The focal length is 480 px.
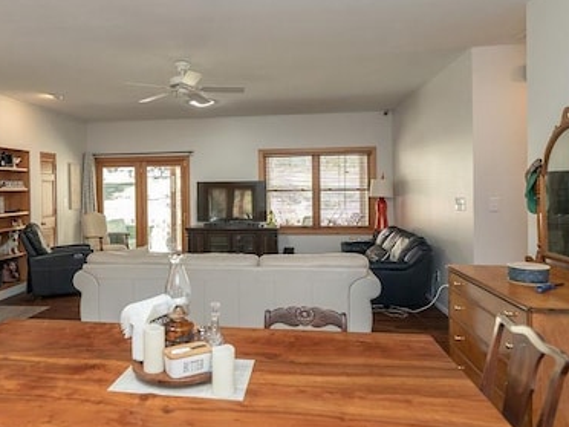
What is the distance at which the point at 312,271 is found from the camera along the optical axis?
3.79 m

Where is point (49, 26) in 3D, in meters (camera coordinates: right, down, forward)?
(-1.82, -1.44, 3.44)

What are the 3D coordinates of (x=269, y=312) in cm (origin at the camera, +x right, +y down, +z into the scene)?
(-8, 46, 224)

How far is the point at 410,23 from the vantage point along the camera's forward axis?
3.80m

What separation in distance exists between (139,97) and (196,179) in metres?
2.46

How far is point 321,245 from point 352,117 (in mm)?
2261

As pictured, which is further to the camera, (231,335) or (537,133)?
(537,133)

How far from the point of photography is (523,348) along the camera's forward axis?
1.65m

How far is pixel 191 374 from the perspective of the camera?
1516mm

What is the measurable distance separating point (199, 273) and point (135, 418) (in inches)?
99.4

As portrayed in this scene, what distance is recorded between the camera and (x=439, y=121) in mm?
5515

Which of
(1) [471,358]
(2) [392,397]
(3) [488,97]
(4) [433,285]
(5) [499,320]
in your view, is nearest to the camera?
(2) [392,397]

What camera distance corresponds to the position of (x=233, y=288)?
3.83m

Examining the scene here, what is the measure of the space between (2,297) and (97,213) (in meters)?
2.35

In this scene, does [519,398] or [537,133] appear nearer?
[519,398]

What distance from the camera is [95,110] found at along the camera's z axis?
23.6 feet

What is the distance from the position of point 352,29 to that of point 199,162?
4990 mm

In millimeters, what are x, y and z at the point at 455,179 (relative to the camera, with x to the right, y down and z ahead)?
(1691, -346, 5039)

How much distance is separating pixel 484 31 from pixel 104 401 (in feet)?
13.1

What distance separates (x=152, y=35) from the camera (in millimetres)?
3767

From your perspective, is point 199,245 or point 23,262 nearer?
point 23,262

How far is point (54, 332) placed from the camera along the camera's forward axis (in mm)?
2041

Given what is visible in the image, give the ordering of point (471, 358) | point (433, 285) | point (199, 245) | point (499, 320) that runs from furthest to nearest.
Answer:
point (199, 245), point (433, 285), point (471, 358), point (499, 320)
